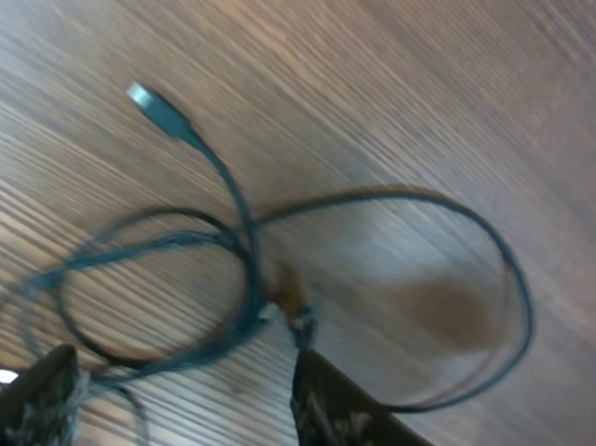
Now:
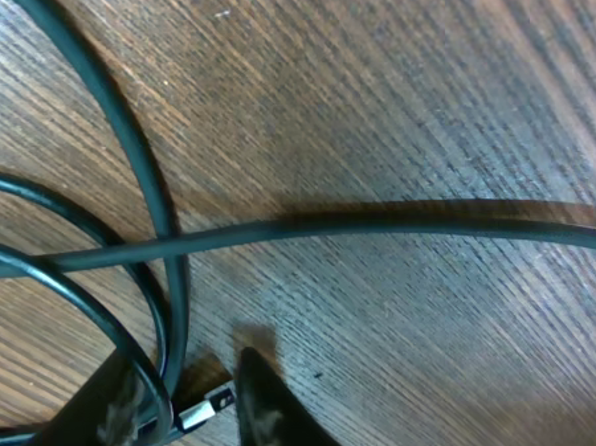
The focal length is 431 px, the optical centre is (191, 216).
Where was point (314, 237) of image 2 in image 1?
[300, 214]
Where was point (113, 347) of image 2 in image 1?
[227, 291]
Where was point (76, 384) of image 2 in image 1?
[205, 315]
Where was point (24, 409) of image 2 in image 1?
[177, 340]
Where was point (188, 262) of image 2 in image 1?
[256, 236]
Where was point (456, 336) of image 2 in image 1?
[368, 250]
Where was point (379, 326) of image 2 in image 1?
[335, 251]
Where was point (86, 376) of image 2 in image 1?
[210, 308]
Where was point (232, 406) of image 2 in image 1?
[280, 312]
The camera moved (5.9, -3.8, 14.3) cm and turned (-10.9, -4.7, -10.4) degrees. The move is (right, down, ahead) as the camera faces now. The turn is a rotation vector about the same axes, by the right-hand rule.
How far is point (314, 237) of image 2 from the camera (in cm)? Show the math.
Match in image 1: (300, 214)
Lens distortion: small
With the camera's turn undone = (300, 214) rotated by (10.9, 4.7, 10.4) degrees = (346, 154)
Parallax in y = 154 - 237 = -83 px
Pixels from centre = 154 - 216 = -62 px
Depth = (focal length × move down - pixels from centre × move ahead) / parallax = (431 × (-3.8) - (-62) × 14.3) / (-83) = (-1637.8 - (-886.6)) / (-83) = -751.2 / (-83) = 9.1 cm
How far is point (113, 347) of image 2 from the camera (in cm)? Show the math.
Match in image 1: (227, 291)
Lens distortion: small
With the camera's turn undone = (227, 291) rotated by (10.9, 4.7, 10.4) degrees = (255, 217)
Parallax in x = 255 - 113 = 142 px
Pixels from centre = 255 - 191 = 64 px
Depth = (focal length × move right - pixels from centre × move ahead) / parallax = (431 × 5.9 - 64 × 14.3) / 142 = (2542.9 - 915.2) / 142 = 1627.7 / 142 = 11.5 cm
